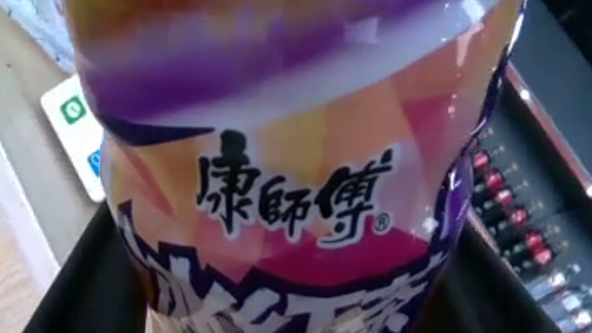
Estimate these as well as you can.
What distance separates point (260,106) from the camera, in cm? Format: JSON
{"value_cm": 6.3}
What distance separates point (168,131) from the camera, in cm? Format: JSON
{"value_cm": 6.6}
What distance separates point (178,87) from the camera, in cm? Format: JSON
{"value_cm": 6.3}
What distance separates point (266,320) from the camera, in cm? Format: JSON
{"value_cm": 8.0}
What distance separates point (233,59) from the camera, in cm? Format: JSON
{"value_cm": 6.0}
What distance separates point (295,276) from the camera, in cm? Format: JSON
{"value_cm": 7.6}
